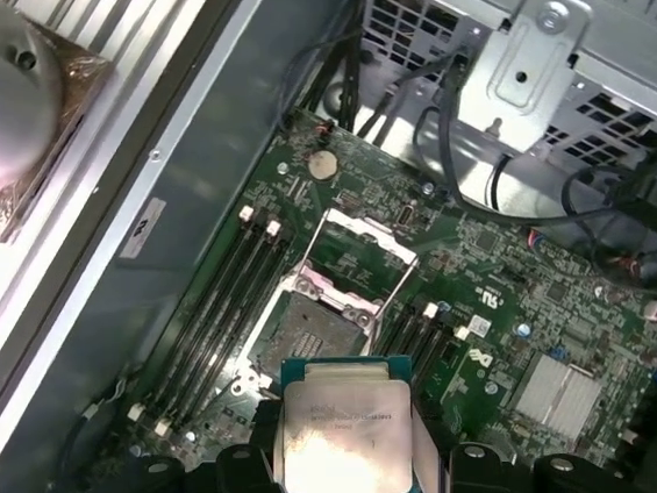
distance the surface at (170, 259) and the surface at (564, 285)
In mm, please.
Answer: Around 255 millimeters.
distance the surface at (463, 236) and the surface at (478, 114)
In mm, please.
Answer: Around 100 millimeters.
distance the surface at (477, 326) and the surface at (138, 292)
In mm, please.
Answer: Around 214 millimeters.
